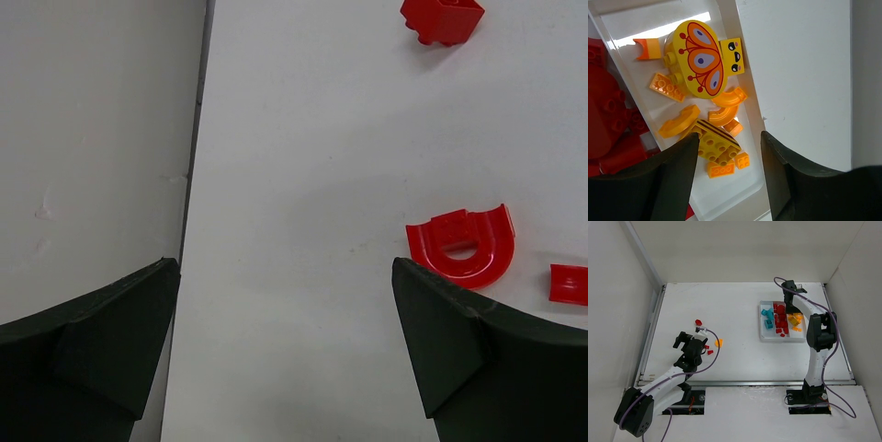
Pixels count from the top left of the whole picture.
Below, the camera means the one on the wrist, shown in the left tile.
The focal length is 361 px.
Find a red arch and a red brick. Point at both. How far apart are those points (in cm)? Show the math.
Red arch: pixel (459, 247), depth ≈ 18.0 cm
Red brick: pixel (442, 18), depth ≈ 19.2 cm
Difference across the image ≈ 12.2 cm
Depth difference = 19.2 - 18.0 = 1.2 cm
Distance = sqrt(difference across the image^2 + depth difference^2) = sqrt(12.2^2 + 1.2^2) = 12.3 cm
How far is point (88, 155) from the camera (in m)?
0.38
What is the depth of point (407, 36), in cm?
23.8
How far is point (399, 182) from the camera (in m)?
0.22
